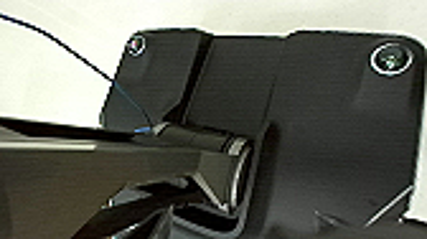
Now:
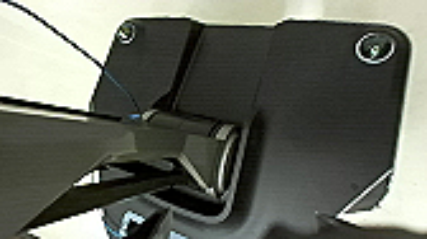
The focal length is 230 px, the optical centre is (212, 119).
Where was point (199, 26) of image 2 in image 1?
[208, 36]
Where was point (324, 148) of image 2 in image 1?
[339, 163]
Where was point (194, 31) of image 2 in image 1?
[204, 42]
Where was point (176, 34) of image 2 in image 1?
[186, 45]
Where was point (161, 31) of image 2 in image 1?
[171, 43]
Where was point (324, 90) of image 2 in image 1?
[338, 102]
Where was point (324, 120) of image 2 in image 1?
[339, 134]
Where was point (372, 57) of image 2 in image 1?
[389, 68]
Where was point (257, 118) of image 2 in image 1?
[270, 130]
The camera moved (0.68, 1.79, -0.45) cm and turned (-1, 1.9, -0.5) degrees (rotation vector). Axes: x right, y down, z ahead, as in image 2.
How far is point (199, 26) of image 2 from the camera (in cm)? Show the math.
Match in image 1: (208, 36)
Lens distortion: small
Corrected for the turn = (208, 36) rotated by (1, -1.9, 0.5) degrees = (201, 31)
Parallax in y = 31 - 26 = 5 px, too small to triangulate
Depth ≈ 55.3 cm
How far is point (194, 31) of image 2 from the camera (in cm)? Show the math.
Match in image 1: (204, 42)
Lens distortion: small
Corrected for the turn = (204, 42) rotated by (1, -1.9, 0.5) degrees = (197, 37)
Parallax in y = 37 - 31 = 6 px, too small to triangulate
Depth ≈ 53.9 cm
